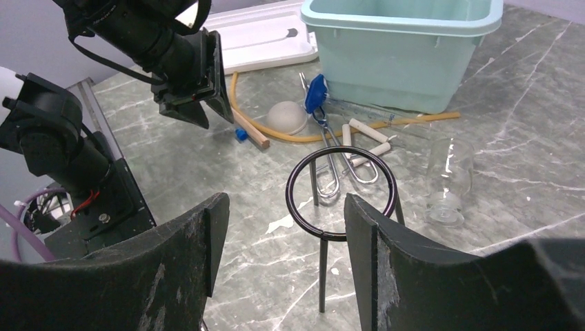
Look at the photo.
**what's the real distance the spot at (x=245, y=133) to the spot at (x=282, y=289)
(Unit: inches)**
~8.9 in

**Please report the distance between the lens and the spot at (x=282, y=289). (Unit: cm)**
~30.5 cm

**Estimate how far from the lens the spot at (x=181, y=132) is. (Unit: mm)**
~474 mm

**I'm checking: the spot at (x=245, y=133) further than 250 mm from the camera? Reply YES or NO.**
YES

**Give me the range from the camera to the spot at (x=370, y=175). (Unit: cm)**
~37.1 cm

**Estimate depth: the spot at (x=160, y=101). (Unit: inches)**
~14.6 in

